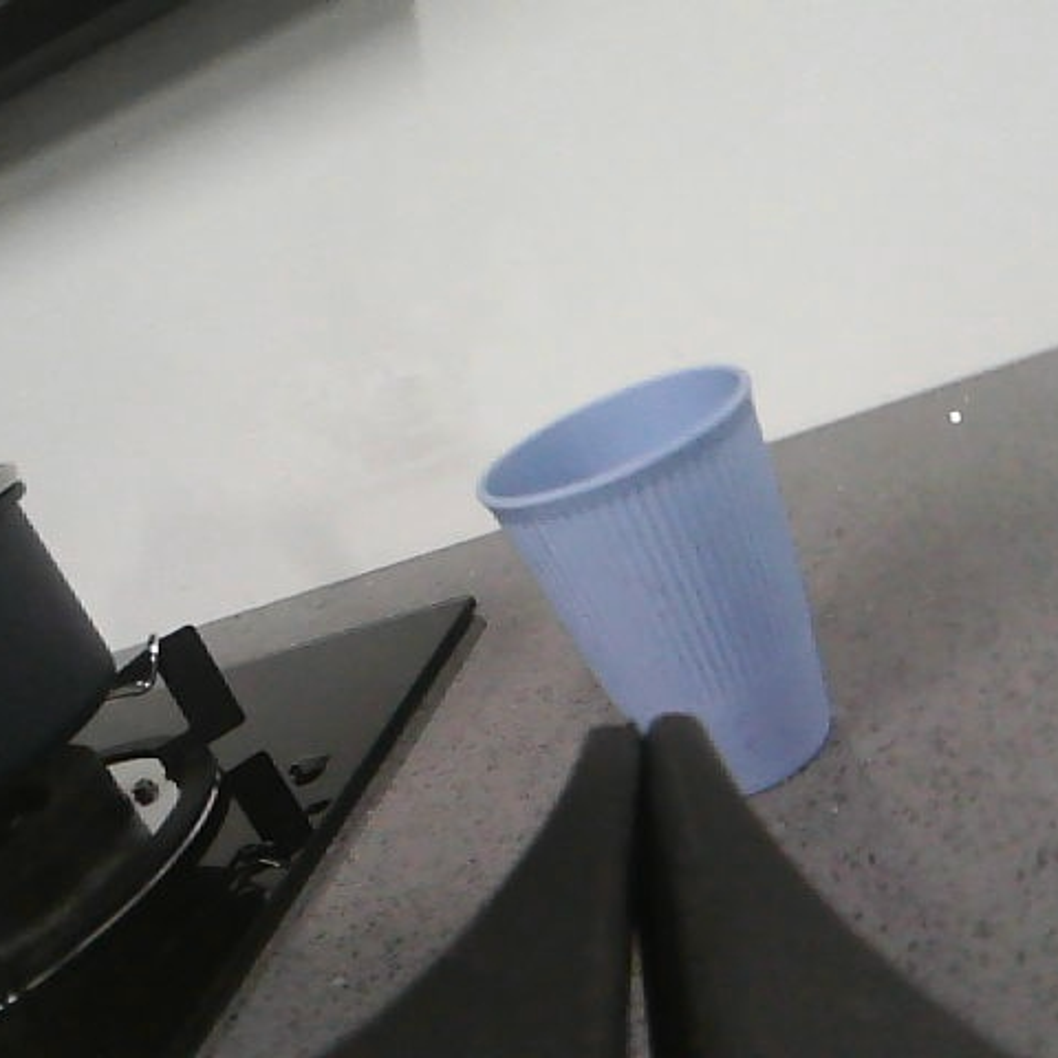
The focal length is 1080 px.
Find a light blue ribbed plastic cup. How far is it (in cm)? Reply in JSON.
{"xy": [640, 508], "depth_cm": 25.9}
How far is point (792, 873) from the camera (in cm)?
8.2
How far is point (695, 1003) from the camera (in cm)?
6.6
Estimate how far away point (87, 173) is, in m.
0.575
